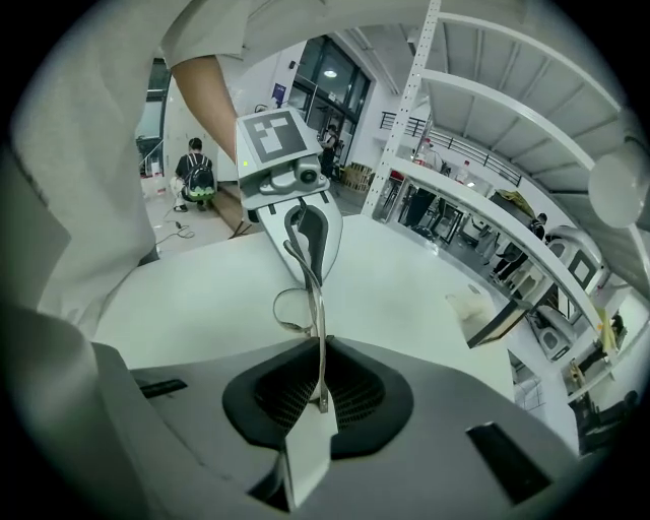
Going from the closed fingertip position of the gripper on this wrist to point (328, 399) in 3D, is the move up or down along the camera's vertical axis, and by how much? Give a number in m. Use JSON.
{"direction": "down", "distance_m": 0.085}

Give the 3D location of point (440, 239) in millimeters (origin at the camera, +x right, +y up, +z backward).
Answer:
(2686, 476, -3081)

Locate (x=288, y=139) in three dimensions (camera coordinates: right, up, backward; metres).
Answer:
(-0.037, 0.122, -0.130)

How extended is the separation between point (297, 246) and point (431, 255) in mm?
530

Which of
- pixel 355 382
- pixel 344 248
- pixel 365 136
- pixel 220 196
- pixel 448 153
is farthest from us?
pixel 365 136

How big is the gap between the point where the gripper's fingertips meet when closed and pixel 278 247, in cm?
8.9

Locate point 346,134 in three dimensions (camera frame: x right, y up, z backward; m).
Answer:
(0.800, 4.628, -4.732)

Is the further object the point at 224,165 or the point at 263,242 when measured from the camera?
the point at 224,165

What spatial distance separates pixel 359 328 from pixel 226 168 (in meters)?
3.328

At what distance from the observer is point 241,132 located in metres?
0.113

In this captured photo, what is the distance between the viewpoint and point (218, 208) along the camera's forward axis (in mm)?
1960

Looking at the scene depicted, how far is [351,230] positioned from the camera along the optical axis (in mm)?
453

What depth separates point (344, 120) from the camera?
4.240 m

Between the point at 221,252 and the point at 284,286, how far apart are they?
128 mm

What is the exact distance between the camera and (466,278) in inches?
16.53

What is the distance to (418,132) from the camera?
156.00 inches

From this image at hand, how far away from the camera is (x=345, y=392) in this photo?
78 millimetres

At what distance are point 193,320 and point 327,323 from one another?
15.6 cm

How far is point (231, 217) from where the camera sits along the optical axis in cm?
178.9

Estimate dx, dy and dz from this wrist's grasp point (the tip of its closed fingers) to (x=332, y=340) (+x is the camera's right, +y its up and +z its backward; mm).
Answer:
(12, -4, 7)

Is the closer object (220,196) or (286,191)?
(286,191)

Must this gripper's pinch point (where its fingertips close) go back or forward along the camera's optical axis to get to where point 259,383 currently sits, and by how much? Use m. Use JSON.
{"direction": "back", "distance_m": 0.052}

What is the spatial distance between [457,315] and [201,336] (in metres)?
0.423

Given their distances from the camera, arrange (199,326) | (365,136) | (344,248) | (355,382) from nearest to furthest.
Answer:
(355,382) → (199,326) → (344,248) → (365,136)

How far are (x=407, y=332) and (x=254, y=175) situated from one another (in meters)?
0.276

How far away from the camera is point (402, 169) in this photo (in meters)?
0.510

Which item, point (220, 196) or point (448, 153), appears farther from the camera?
point (448, 153)
